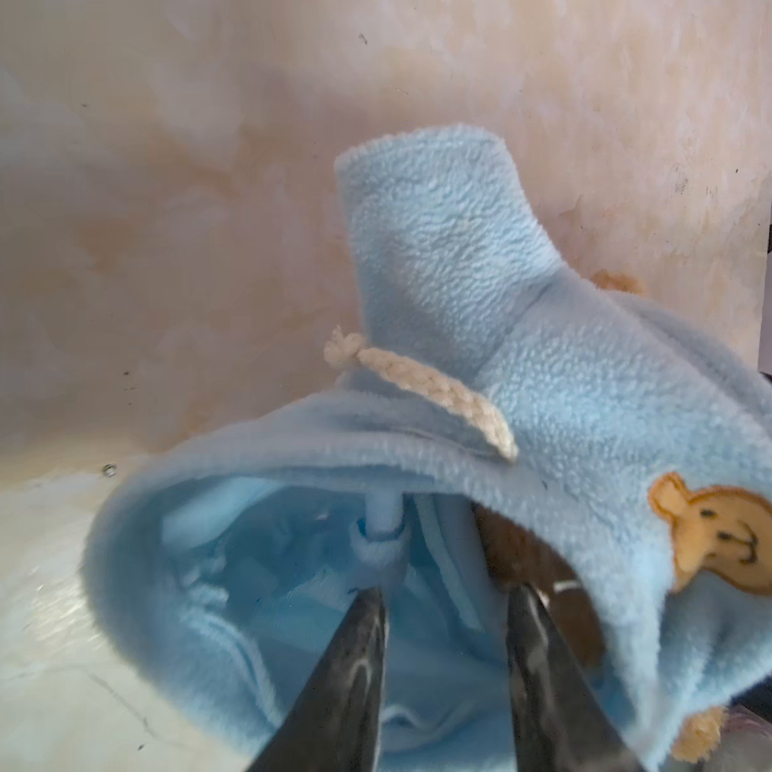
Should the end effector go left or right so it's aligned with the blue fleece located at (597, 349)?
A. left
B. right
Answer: B
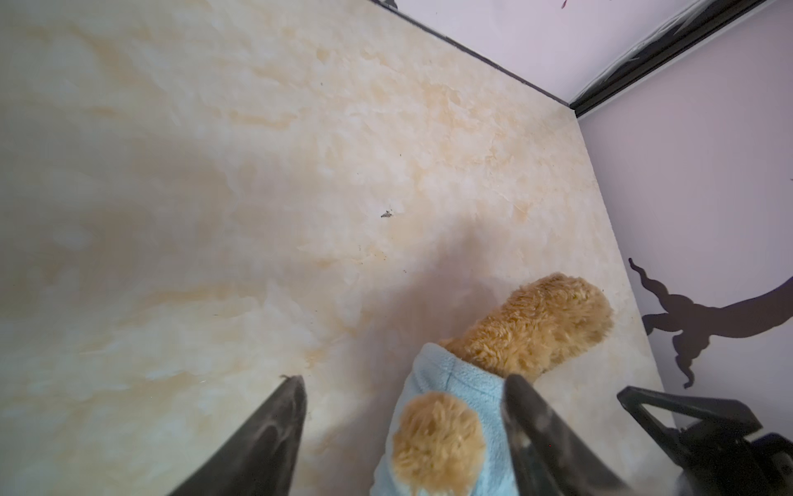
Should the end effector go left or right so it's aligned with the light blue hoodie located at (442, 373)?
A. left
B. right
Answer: B
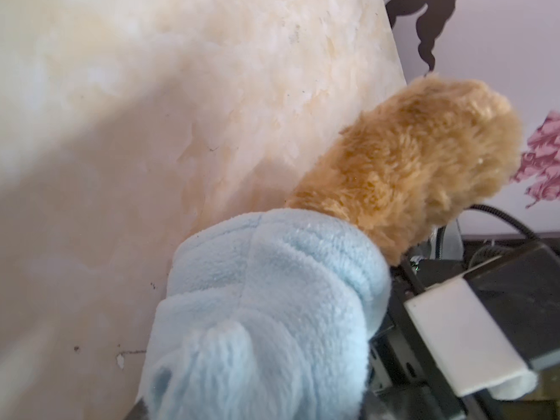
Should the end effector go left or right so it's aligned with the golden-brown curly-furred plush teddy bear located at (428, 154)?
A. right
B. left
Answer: A
